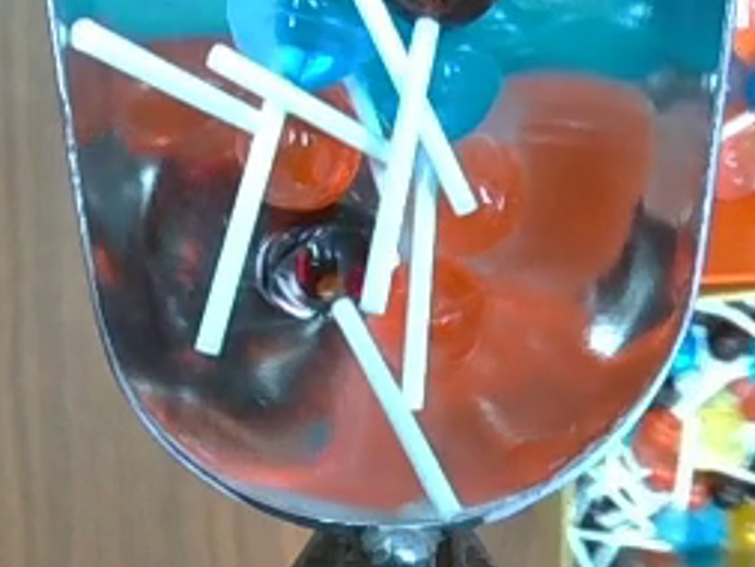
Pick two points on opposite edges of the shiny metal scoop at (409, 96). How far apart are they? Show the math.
True size ≈ 5.9 cm
Edges: (64, 96), (717, 96)
Size in the image = 717 − 64 = 653 px
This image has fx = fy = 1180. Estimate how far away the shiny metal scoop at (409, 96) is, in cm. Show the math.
Distance from the camera = focal length × true size ÷ size in the image = 1180 × 5.9 ÷ 653 = 10.7 cm
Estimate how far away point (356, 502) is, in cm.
11.6
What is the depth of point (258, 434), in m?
0.114
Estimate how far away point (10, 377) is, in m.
0.342
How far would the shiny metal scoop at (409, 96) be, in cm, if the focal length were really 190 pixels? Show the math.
Distance from the camera = focal length × true size ÷ size in the image = 190 × 5.9 ÷ 653 = 1.7 cm
